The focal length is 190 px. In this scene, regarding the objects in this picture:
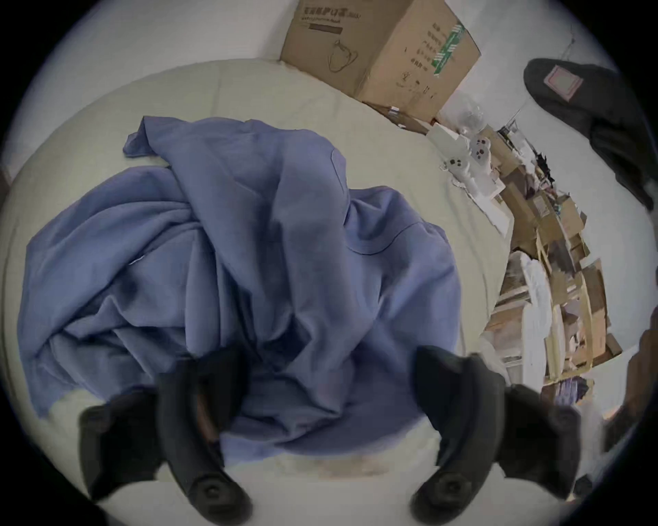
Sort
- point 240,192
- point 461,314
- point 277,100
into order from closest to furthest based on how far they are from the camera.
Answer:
point 240,192 < point 461,314 < point 277,100

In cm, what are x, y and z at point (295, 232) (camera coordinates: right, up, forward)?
(-1.9, 1.8, 10.9)

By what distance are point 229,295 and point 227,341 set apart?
0.082 feet

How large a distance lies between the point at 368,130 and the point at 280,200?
322mm

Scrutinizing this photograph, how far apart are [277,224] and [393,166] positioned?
25.5 cm

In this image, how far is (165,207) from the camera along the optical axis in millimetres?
105

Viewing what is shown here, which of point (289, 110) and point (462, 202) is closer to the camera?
point (289, 110)

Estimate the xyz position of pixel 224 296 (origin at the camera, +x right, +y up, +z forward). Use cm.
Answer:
(-5.7, -1.8, 9.6)

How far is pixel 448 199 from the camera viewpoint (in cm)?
31.0

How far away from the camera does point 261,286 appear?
3.89 inches

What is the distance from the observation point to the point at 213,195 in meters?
0.104

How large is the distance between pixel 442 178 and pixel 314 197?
0.372 m

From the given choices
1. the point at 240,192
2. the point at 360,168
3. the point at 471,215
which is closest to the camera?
the point at 240,192

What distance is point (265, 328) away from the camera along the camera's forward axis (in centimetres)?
9.4

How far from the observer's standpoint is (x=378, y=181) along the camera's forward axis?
24.3 cm

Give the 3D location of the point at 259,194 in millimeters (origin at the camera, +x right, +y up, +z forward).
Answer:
(-49, 48, 125)

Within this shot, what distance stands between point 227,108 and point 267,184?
9.75 inches

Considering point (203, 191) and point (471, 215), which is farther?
point (471, 215)

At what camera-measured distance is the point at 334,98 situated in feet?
1.225

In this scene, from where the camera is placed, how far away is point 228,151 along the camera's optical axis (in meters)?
0.135

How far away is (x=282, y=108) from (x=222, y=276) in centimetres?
32.5

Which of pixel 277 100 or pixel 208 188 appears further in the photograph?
pixel 277 100

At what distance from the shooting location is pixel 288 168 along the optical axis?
13.1cm
